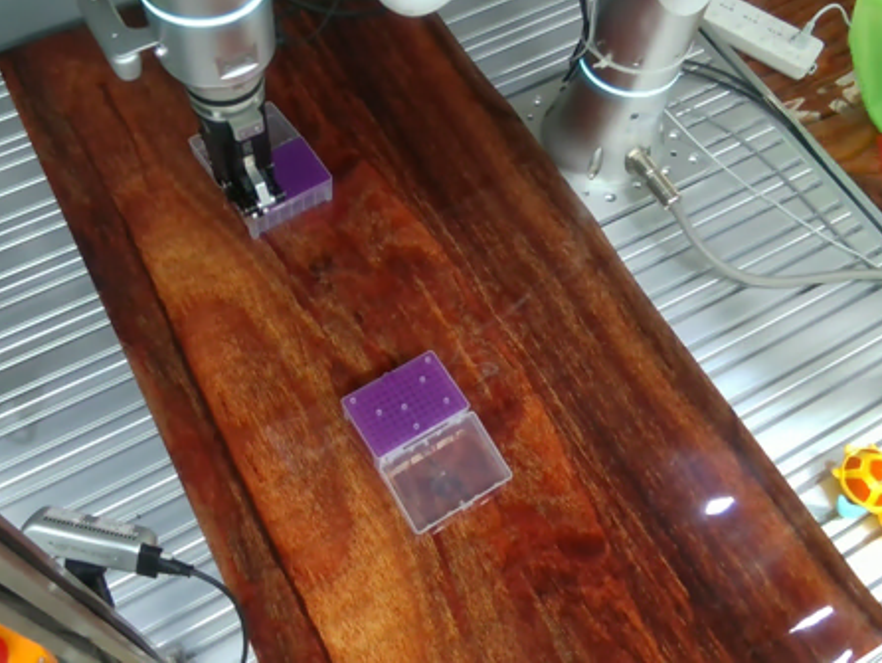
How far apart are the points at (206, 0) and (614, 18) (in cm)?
52.0
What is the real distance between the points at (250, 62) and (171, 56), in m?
0.062
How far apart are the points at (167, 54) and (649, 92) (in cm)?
59.9
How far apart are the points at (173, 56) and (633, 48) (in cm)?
54.0
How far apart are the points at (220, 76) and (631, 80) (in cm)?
53.5
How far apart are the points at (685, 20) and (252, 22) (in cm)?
51.6
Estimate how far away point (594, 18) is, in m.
1.039
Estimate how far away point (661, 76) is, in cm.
105.7
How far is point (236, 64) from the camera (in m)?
0.723
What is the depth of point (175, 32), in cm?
69.6
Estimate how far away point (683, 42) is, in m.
1.019
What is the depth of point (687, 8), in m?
0.965
